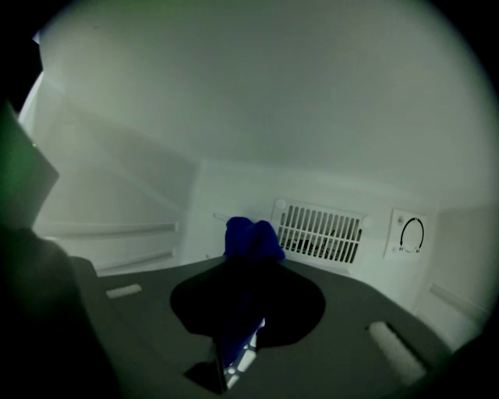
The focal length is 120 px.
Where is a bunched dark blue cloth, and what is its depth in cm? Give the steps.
Pixel: (251, 238)
Opposite edges: (252, 262), (258, 221)
Apparent size = √((258 - 252)² + (262 - 221)²) = 41 px
Physical size ≈ 3.7 cm
Depth = focal length × physical size / apparent size = 120 × 3.7 / 41 = 10.8 cm
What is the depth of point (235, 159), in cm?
12.7
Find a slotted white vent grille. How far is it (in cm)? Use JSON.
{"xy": [320, 232], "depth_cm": 10.7}
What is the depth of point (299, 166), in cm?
10.9
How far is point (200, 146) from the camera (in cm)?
11.4
